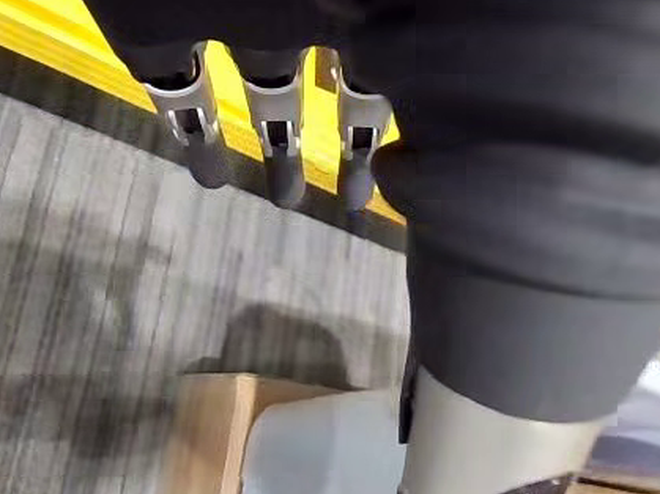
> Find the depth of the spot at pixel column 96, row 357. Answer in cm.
approximately 56.1 centimetres
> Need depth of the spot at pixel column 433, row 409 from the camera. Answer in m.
approximately 0.083 metres
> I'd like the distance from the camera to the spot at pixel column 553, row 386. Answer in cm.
approximately 7.1 centimetres
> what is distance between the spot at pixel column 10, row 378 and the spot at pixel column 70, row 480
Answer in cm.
approximately 12.4 centimetres
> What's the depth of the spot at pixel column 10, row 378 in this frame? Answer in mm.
approximately 521 millimetres
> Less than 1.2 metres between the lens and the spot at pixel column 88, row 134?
yes
